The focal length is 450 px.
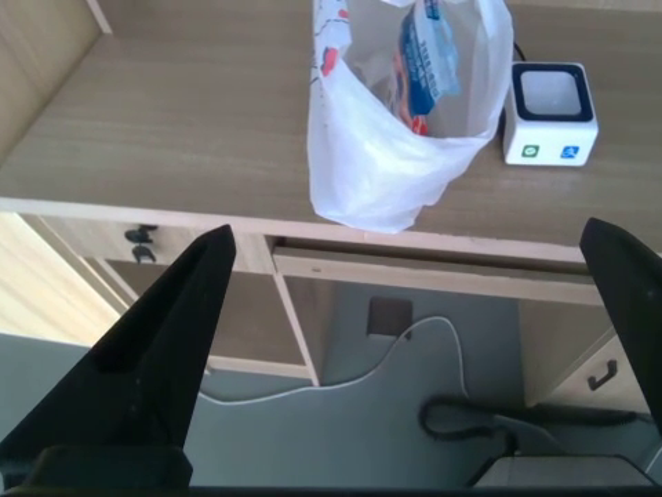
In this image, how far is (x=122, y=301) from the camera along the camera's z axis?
0.878 meters

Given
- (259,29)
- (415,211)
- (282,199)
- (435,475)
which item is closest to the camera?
(415,211)

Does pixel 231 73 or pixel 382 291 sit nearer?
pixel 231 73

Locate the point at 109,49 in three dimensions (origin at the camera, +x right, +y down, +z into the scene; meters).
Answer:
(-0.328, -0.297, 0.702)

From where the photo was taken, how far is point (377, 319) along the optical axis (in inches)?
46.65

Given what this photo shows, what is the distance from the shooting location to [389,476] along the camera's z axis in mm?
978

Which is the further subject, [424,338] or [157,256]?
[424,338]

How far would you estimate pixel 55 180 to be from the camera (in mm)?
549

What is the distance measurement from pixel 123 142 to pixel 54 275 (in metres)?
0.351

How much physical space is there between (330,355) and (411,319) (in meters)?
0.231

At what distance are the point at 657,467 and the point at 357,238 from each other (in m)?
0.990

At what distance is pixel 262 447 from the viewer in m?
1.038

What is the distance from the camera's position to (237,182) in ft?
1.743

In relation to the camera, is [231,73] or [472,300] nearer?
[231,73]

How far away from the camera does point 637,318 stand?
0.098 metres

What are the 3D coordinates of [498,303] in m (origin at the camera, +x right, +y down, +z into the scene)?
(0.451, 0.148, 1.189)

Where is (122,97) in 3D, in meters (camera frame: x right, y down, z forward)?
(-0.280, -0.203, 0.633)

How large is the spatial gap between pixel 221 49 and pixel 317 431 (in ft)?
2.666

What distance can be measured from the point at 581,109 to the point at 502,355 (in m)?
0.762

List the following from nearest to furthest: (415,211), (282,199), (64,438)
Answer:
1. (64,438)
2. (415,211)
3. (282,199)

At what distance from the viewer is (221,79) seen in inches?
25.46

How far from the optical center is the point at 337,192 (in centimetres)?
42.1

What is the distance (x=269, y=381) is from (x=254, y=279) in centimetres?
25.3
